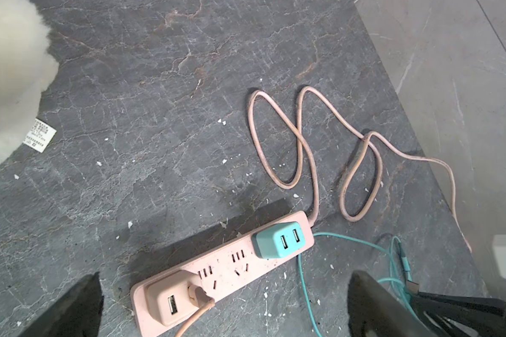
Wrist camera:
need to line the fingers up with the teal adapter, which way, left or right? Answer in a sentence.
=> To bring the tool in line with the teal adapter, nudge it right.
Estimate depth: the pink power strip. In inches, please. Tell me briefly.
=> The depth of the pink power strip is 12.0 in.
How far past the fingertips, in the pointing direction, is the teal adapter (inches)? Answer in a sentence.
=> The forward distance from the fingertips along the approach axis to the teal adapter is 6.0 in.
